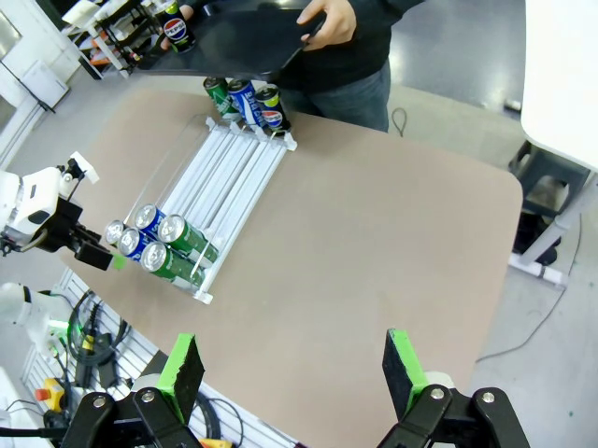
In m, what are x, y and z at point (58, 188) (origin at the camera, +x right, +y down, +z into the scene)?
(-0.308, -0.055, 0.353)

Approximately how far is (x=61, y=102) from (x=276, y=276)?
12.652 ft

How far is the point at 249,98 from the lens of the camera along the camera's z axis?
0.67 meters

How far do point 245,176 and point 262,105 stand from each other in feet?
0.51

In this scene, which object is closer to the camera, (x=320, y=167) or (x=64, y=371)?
(x=320, y=167)

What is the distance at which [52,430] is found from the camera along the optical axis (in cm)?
48.1

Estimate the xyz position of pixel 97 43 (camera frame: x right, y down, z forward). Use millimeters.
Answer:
(-1672, -1553, 2138)

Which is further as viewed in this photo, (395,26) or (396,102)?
(395,26)

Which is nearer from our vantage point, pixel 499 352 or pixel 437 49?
pixel 499 352

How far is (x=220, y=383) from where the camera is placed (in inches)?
21.46

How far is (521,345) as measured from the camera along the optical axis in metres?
1.21

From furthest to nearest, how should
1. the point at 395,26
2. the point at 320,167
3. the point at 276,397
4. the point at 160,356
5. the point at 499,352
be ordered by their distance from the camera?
the point at 395,26 > the point at 499,352 > the point at 160,356 > the point at 320,167 > the point at 276,397

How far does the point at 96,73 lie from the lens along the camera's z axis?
266.8 cm

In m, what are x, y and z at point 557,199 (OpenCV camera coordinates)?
(1.300, -0.159, 1.349)

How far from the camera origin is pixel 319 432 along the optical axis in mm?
473

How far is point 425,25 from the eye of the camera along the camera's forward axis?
82.05 inches

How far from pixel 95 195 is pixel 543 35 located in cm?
141.3

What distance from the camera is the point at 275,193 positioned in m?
0.67

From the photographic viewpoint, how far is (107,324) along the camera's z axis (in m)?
0.83

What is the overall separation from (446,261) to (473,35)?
2.27 metres

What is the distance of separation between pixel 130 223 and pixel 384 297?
0.60 m

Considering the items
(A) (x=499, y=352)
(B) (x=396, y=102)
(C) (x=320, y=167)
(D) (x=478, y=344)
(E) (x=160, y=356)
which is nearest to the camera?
(D) (x=478, y=344)

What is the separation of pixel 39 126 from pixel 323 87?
383.2cm
